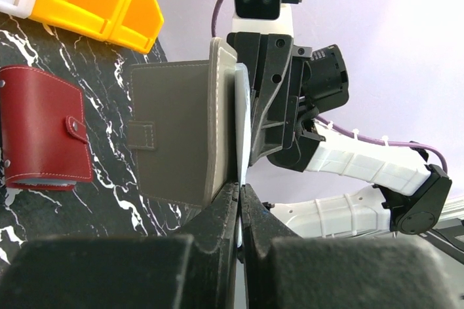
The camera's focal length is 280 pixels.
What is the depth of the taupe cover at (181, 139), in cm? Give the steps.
Real span ≈ 6.9 cm
Edges: (181, 202), (182, 61)
Span in the image = √((182 − 181)² + (202 − 61)²) = 141 px
Depth = focal length × real span / span in the image = 280 × 6.9 / 141 = 13.7 cm
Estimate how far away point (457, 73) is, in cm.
63.3
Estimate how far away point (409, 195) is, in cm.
42.7
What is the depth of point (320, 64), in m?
0.321
